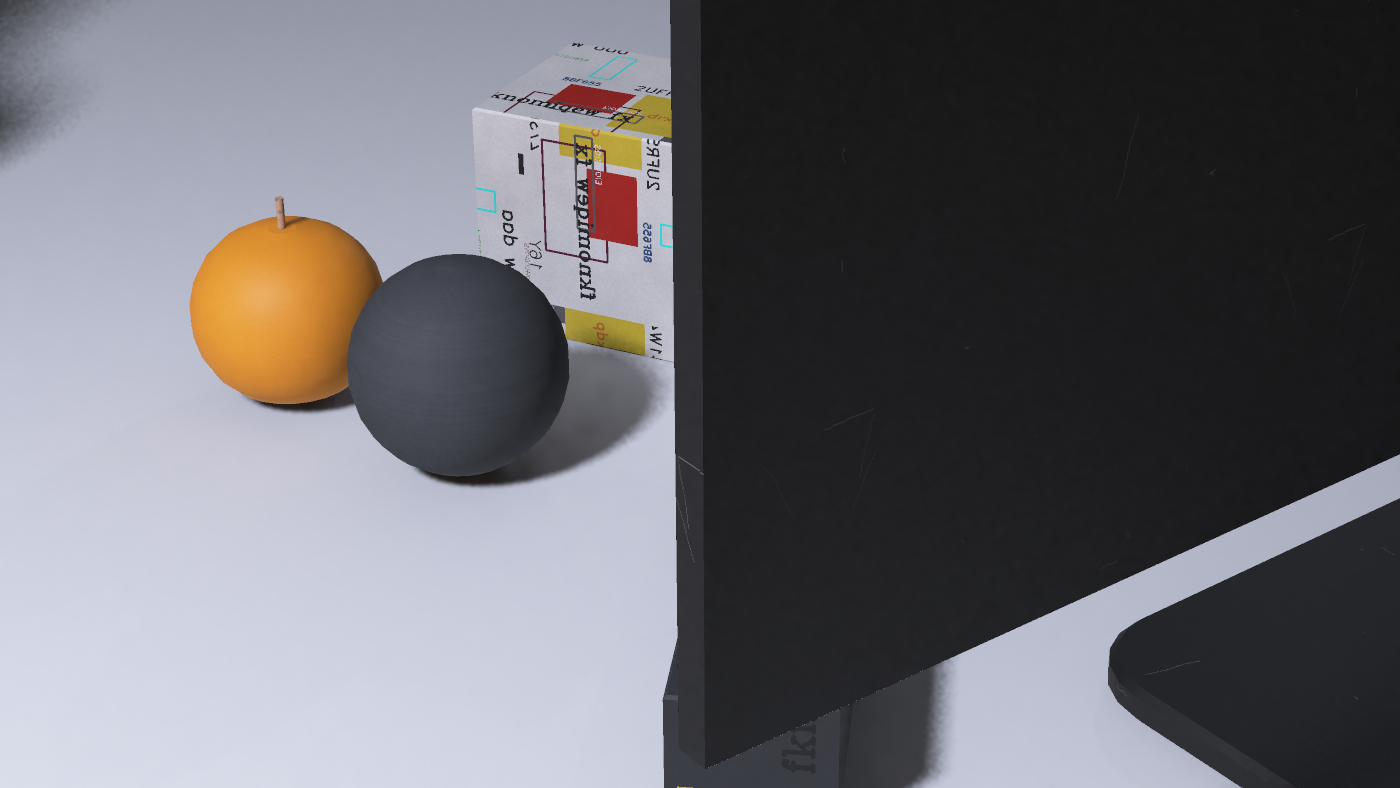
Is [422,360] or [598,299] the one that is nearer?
[422,360]

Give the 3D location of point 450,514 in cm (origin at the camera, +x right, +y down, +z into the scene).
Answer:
(-7.3, 3.5, 73.5)

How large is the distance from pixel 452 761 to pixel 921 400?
22.8 cm

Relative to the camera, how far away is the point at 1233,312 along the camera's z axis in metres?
0.493

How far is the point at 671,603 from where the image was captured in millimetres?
693

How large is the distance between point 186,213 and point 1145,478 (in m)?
0.518

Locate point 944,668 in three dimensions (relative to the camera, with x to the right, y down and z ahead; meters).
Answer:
(0.065, 0.073, 0.664)

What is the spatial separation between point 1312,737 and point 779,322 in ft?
0.861

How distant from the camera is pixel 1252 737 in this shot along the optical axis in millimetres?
620

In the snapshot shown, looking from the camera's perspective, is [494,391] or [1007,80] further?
[494,391]

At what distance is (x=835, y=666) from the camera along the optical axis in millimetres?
461

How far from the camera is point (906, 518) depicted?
45.7 centimetres

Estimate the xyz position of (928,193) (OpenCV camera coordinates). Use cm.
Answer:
(3.9, -3.4, 42.8)

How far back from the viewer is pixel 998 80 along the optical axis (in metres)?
0.428

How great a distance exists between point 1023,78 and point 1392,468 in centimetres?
36.7

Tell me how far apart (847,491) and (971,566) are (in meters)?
0.042

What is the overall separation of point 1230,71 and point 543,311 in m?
0.308

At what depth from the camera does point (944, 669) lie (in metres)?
0.664

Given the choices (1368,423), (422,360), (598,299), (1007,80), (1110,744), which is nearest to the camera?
(1007,80)

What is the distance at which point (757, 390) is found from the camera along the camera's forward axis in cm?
42.1

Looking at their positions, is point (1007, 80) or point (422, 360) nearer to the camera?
point (1007, 80)

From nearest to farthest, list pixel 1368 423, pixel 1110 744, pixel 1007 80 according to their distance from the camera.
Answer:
pixel 1007 80 → pixel 1368 423 → pixel 1110 744

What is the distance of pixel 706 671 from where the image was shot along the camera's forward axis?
44.1 centimetres
